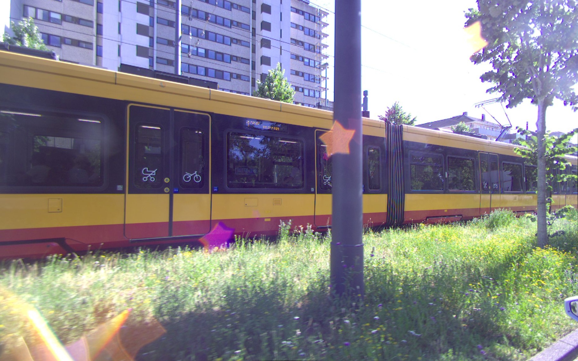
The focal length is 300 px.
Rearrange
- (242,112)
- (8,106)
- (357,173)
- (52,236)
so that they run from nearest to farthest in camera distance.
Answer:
(357,173) < (8,106) < (52,236) < (242,112)

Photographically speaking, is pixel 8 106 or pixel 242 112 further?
pixel 242 112

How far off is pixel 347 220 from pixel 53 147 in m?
4.72

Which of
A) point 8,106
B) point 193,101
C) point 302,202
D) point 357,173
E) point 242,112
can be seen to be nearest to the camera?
point 357,173

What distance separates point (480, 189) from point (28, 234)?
13370mm

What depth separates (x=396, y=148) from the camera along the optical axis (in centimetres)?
911

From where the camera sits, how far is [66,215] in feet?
15.7

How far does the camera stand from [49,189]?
185 inches

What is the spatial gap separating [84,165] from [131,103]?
1.32 m

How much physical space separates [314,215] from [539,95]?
4947 mm

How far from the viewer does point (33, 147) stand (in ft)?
14.8

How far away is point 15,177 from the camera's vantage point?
4710 mm

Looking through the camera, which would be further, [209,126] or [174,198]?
[209,126]

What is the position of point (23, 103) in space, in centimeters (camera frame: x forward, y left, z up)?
(457, 413, 118)

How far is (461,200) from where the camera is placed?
10.9 m

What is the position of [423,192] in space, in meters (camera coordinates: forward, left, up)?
(9.65, -4.31, -0.29)

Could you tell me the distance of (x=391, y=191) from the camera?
883 centimetres

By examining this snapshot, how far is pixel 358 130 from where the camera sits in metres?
3.17

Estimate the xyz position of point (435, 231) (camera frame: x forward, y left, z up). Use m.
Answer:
(7.96, -3.88, -1.26)

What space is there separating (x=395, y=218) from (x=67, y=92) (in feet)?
27.4

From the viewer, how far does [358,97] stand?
3.17m

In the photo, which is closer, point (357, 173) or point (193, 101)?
point (357, 173)

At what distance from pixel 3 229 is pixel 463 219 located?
14.5 meters
